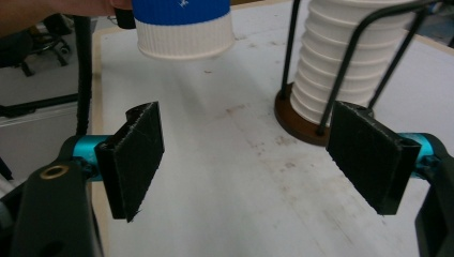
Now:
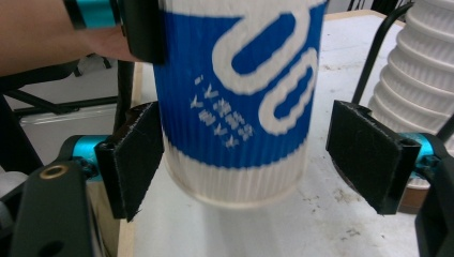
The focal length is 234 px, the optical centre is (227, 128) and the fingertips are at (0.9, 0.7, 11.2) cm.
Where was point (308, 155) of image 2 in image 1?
[256, 114]
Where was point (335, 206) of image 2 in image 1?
[277, 148]
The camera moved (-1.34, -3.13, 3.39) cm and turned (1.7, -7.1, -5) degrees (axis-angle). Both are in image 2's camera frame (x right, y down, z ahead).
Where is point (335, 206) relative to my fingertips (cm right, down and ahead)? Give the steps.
In image 1: (277, 148)
Lens distortion: small
With the camera's turn undone = (277, 148) rotated by (-1.7, 7.1, 5) degrees = (306, 162)
Disparity in y = 162 − 206 = -44 px
Pixels from centre = 162 − 128 = 34 px
Depth = (focal length × move down − pixels from centre × move ahead) ÷ disparity = (234 × (-3.13) − 34 × 3.39) ÷ (-44) = (-732.42 − 115.26) ÷ (-44) = -847.68 ÷ (-44) = 19.3 cm
Right of the camera ≈ 9.0 cm
Down from the camera ≈ 6.5 cm
From the fingertips = (right, down, depth) − fingertips = (9.0, 6.5, 19.3) − (0.9, 0.7, 11.2) = (8.1, 5.8, 8.1) cm
Between the fingers? no
